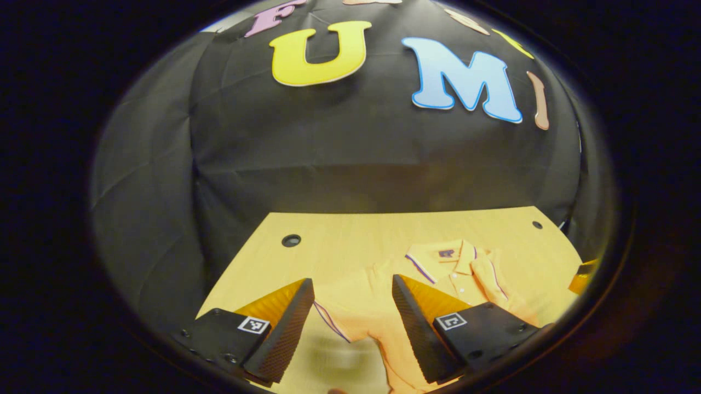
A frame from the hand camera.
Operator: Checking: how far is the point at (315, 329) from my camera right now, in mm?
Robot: about 225 mm
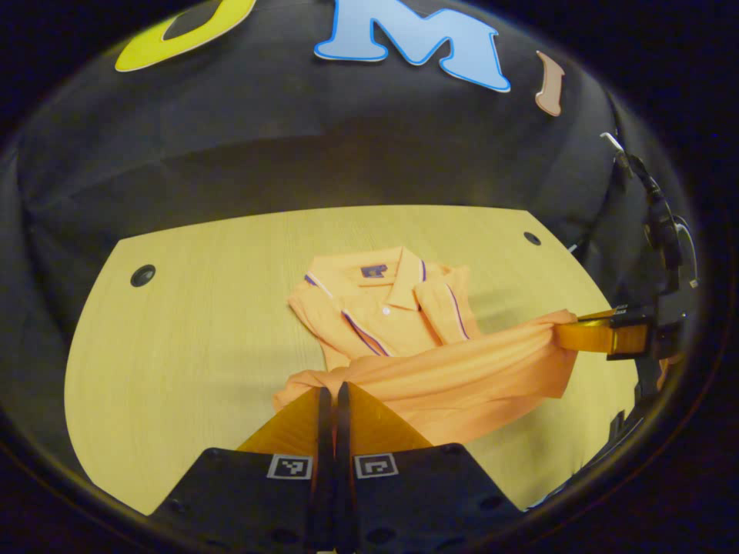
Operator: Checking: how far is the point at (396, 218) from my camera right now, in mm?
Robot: about 545 mm
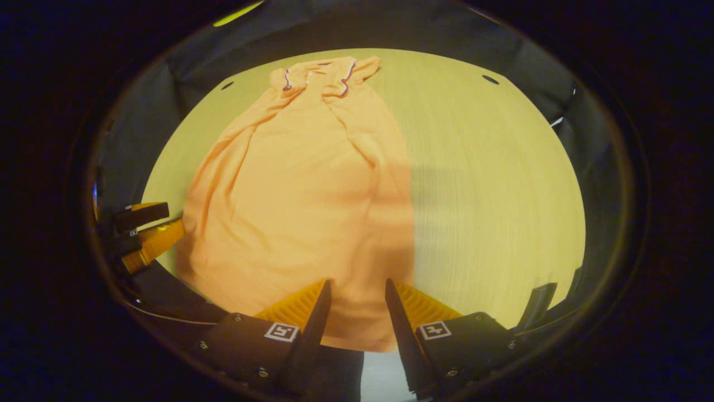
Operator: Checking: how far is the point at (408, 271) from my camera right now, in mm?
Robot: about 148 mm
